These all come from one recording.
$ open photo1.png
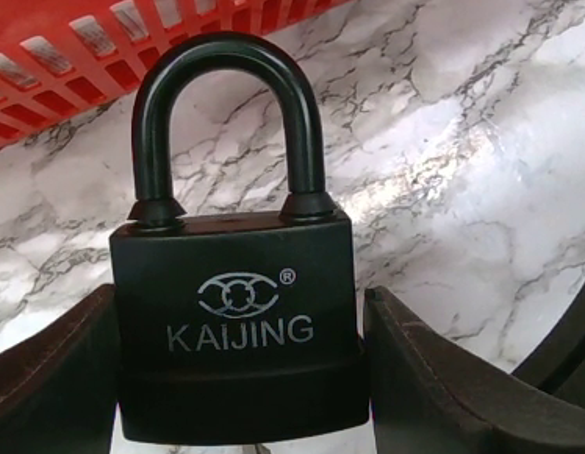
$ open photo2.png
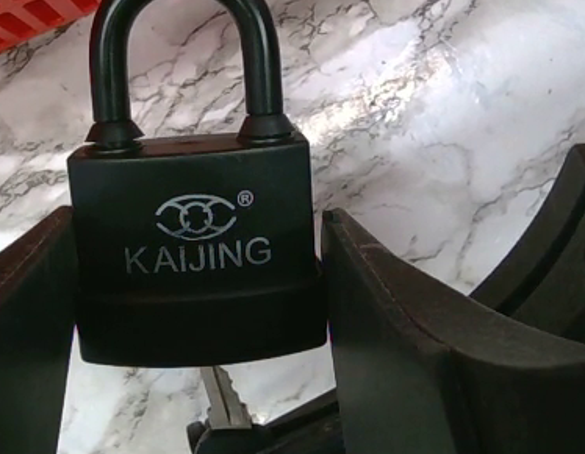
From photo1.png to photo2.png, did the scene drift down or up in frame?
Up.
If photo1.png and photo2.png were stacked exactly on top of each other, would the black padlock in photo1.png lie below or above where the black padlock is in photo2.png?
Below.
